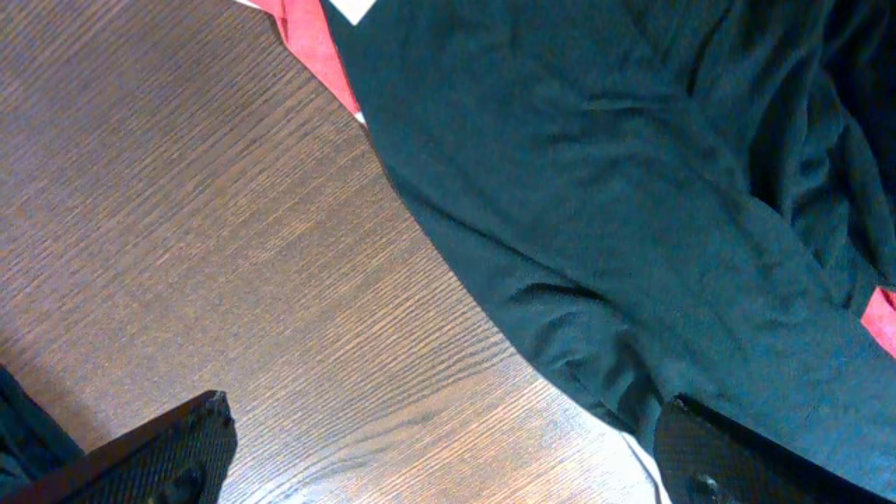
(1) How much should the end effector move right or left, up or down, and forward or back to get to the black garment seen at (636, 170), in metres?
Solution: The displacement from the fingertips to the black garment seen at (636, 170) in the end-effector frame is 0.103 m right, 0.009 m up and 0.170 m forward.
